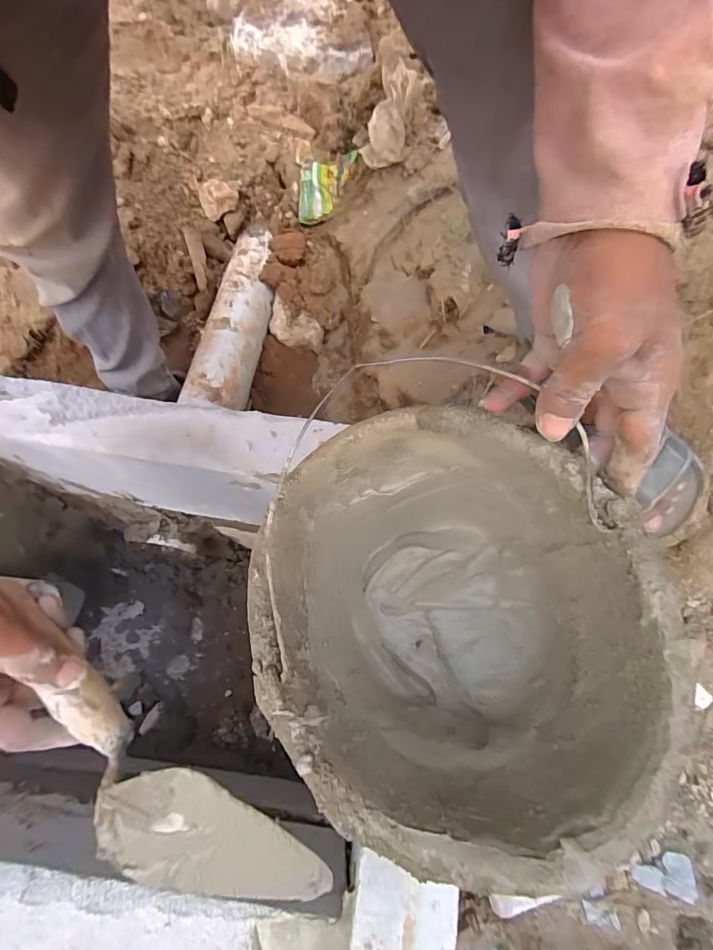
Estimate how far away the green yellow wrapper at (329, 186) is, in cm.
89.4
